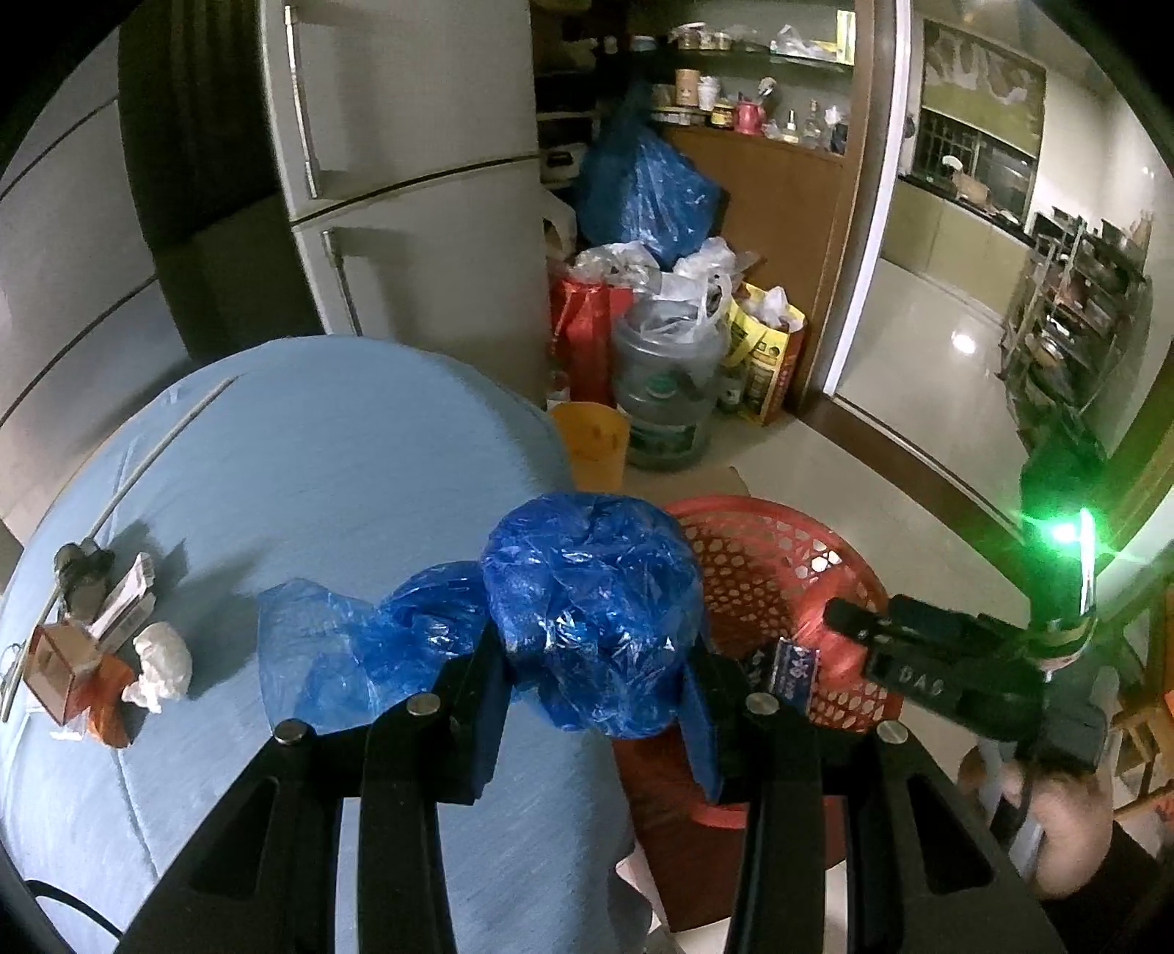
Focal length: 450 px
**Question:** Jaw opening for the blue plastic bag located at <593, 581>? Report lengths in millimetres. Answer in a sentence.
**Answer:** Edge to edge, the blue plastic bag located at <593, 581> spans 51 millimetres.

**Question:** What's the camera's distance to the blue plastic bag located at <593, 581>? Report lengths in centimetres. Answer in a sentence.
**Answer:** Measured from the camera, the blue plastic bag located at <593, 581> is 10 centimetres away.

